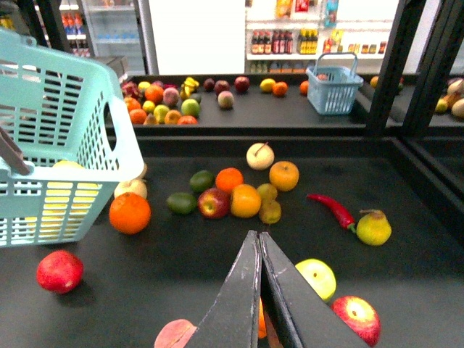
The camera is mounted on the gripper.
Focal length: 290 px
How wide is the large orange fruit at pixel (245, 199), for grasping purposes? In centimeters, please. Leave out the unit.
7.6

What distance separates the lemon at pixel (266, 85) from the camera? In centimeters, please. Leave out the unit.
159.3

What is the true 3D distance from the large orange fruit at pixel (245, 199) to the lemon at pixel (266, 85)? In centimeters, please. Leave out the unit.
105.7

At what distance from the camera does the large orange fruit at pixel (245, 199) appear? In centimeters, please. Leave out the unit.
71.2

